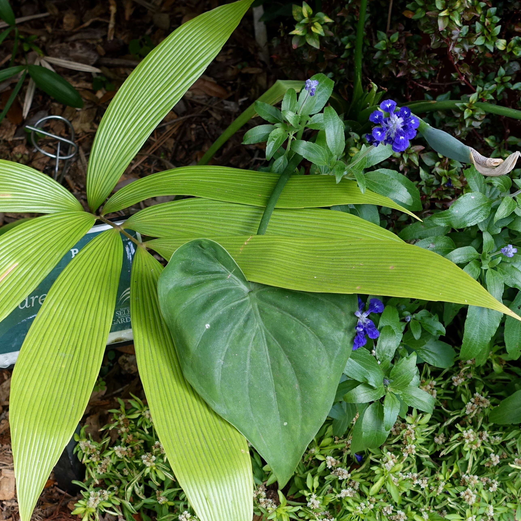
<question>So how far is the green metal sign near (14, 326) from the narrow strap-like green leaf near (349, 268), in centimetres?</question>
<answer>~26.7 centimetres</answer>
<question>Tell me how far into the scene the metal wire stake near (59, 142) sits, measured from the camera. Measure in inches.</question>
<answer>~34.9 inches</answer>
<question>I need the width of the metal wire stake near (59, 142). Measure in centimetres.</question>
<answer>~4.2 centimetres</answer>
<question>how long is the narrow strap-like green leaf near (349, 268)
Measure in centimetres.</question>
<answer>~25.1 centimetres</answer>
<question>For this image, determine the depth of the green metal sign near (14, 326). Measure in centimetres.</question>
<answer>~65.7 centimetres</answer>
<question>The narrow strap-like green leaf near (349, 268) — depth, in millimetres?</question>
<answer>~553 millimetres</answer>
